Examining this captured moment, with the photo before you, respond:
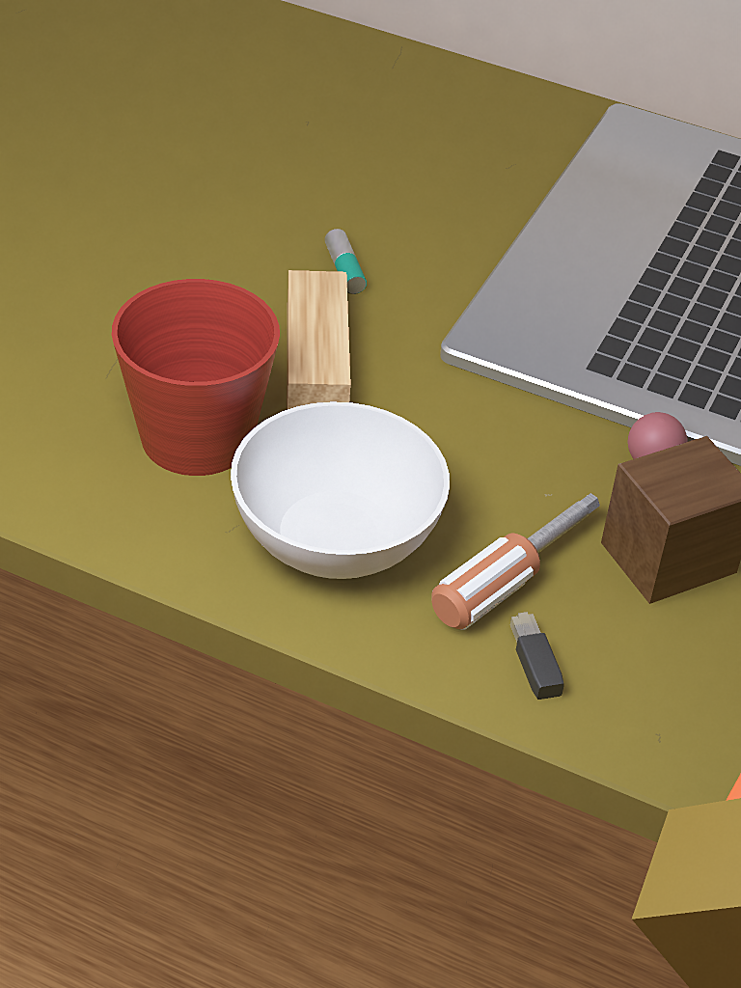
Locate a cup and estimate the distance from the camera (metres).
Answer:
(195, 350), 1.009 metres

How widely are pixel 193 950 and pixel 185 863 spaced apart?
0.309ft

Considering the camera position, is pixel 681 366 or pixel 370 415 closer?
pixel 370 415

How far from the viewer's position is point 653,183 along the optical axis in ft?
3.923

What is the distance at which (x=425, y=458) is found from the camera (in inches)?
37.56

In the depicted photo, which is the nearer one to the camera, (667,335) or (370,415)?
(370,415)

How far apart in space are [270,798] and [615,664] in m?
0.889

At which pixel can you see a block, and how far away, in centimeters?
(317, 339), 103.1 centimeters

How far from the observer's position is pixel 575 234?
114.9 centimetres

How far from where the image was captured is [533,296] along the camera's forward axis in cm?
110.1

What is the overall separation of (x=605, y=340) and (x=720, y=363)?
6.9cm

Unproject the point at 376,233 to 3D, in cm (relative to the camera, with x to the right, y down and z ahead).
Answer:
(0.4, -16.8, 115.7)

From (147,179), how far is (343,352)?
244 millimetres

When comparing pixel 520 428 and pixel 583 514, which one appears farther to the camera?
pixel 520 428

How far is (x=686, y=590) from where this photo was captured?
37.25 inches

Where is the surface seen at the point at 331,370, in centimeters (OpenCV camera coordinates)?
(-2.2, -7.0, 101.2)

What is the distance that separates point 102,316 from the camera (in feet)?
3.545

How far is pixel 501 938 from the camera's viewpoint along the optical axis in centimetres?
164.8

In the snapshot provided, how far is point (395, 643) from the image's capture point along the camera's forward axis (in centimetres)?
91.0
